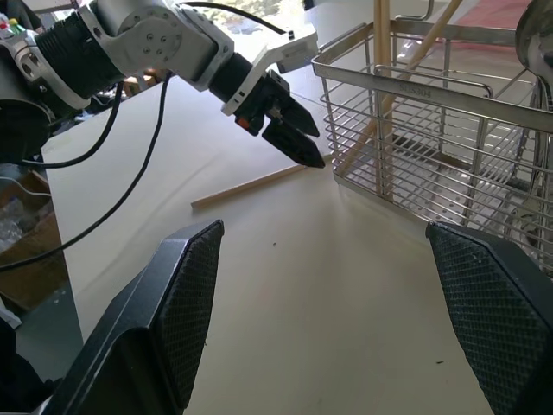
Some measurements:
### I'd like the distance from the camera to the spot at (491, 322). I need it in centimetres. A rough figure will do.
~7 cm

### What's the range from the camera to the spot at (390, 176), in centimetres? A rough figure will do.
~30 cm

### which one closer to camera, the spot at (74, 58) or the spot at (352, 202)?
the spot at (74, 58)

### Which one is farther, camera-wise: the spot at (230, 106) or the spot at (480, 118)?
the spot at (230, 106)

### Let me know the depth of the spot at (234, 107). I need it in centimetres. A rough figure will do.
~33 cm

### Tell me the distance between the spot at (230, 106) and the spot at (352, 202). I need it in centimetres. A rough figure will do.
~15 cm

